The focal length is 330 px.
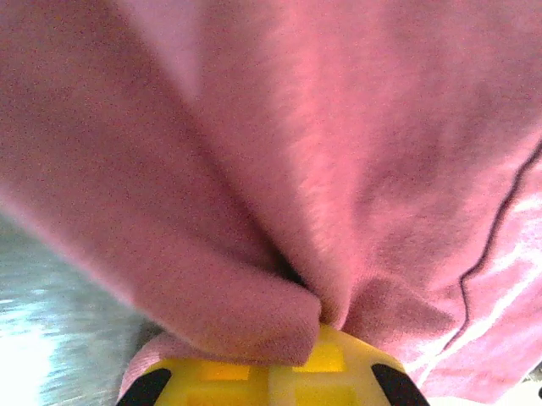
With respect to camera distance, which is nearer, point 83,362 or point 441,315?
point 83,362

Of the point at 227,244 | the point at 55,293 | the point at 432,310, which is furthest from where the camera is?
the point at 432,310

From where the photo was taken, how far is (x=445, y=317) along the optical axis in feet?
0.446

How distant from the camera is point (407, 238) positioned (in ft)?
0.394

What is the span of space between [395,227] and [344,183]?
0.105ft

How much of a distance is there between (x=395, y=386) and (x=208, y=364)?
4.1 centimetres

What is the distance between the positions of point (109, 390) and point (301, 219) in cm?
7.4

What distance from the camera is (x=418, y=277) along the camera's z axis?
130 mm

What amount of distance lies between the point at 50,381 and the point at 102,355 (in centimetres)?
1.5

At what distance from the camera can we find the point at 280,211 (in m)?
0.091

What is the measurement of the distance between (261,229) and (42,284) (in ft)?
0.171

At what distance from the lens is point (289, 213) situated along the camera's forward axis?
0.298 feet

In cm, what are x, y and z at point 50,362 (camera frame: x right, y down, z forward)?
(-5.2, 3.8, 7.9)

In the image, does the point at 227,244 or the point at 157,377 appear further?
the point at 227,244

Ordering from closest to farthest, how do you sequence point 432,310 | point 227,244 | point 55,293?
1. point 55,293
2. point 227,244
3. point 432,310

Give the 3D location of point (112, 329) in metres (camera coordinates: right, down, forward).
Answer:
(-0.036, 0.030, 0.078)

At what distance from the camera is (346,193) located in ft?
0.333

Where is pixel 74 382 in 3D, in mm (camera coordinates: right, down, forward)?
(-51, 47, 87)

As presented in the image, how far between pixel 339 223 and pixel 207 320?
0.048 meters

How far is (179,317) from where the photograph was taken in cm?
8.0

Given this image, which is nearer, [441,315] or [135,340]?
[135,340]

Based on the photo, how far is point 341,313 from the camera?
11.2 cm

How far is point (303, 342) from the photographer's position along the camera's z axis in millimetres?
79
